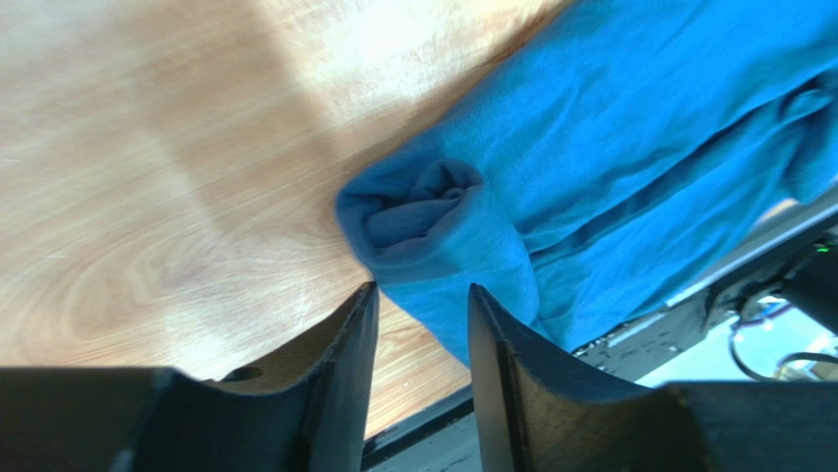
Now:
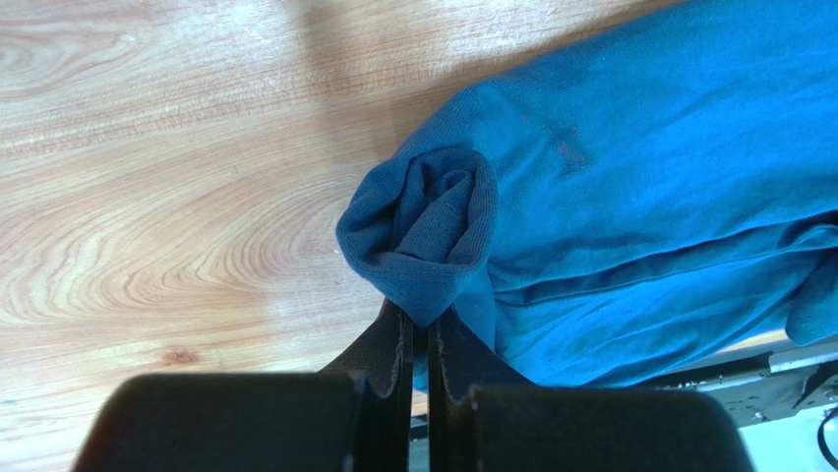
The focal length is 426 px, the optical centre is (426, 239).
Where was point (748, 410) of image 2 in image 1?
[663, 347]
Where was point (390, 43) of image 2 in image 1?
[47, 66]
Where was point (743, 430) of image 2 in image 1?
[667, 365]
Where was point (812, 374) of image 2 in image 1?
[706, 296]
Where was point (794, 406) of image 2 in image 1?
[701, 330]
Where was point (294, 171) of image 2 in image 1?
[6, 245]
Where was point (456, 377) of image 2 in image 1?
on the gripper
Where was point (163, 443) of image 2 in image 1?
on the gripper
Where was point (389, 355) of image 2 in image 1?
on the gripper
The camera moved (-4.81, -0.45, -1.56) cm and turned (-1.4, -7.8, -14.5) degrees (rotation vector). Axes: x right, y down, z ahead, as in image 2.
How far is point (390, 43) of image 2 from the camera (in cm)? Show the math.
In image 1: (47, 66)
Lens distortion: small
Corrected for the turn = (47, 66) rotated by (1.4, 7.8, 14.5) degrees = (186, -5)
Disparity in x = 186 − 390 = -204 px
Pixels from centre = 186 − 426 = -240 px
Depth = (focal length × move right − pixels from centre × move ahead) ÷ disparity = (426 × (-4.81) − (-240) × (-1.56)) ÷ (-204) = (-2049.06 − 374.4) ÷ (-204) = -2423.46 ÷ (-204) = 11.9 cm
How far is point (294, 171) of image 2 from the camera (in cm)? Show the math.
In image 1: (6, 245)
Lens distortion: small
Corrected for the turn = (6, 245) rotated by (1.4, 7.8, 14.5) degrees = (117, 147)
Disparity in x = 117 − 294 = -177 px
Pixels from centre = 117 − 426 = -309 px
Depth = (focal length × move right − pixels from centre × move ahead) ÷ disparity = (426 × (-4.81) − (-309) × (-1.56)) ÷ (-177) = (-2049.06 − 482.04) ÷ (-177) = -2531.1 ÷ (-177) = 14.3 cm
